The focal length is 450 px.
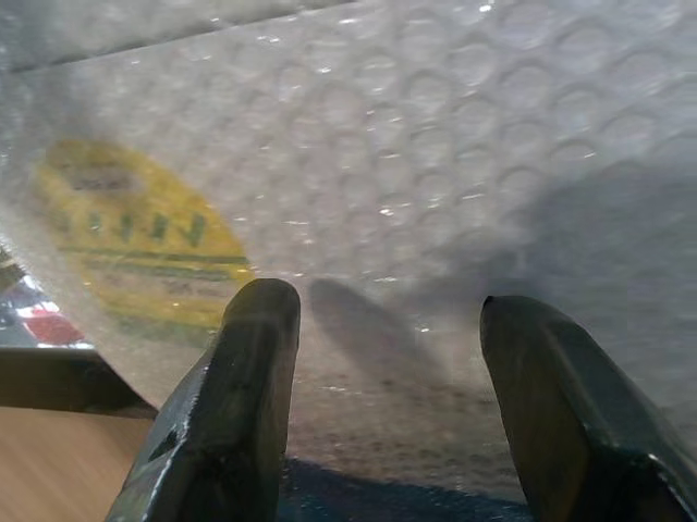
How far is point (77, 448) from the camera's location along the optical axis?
50.7 cm

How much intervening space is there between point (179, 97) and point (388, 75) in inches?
1.90

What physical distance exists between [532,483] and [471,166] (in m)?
0.060

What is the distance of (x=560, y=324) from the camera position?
0.086 m

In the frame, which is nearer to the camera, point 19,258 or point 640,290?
point 640,290

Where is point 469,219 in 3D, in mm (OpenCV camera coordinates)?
(24, -8, 94)

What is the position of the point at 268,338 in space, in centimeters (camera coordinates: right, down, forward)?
(-1.5, 1.5, 7.8)

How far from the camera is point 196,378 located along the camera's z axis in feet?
0.215

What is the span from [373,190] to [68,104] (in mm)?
81

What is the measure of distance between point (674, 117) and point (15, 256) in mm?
203

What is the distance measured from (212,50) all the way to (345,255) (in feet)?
0.175

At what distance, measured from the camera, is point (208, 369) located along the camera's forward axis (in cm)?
6.6

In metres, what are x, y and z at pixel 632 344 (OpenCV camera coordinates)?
(0.063, 0.020, 0.100)

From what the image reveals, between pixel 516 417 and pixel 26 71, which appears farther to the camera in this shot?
pixel 26 71

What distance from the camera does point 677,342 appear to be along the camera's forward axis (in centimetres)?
9.6

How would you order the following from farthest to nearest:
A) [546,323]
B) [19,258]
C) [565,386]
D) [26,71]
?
[19,258], [26,71], [546,323], [565,386]

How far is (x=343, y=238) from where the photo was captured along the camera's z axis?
107mm

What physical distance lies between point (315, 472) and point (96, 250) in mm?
130

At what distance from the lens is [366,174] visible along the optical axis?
0.312 feet

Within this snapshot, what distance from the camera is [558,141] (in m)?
0.080

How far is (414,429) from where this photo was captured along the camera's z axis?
149 mm

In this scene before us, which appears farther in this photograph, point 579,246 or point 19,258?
point 19,258

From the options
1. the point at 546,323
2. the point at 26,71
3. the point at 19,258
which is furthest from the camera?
the point at 19,258
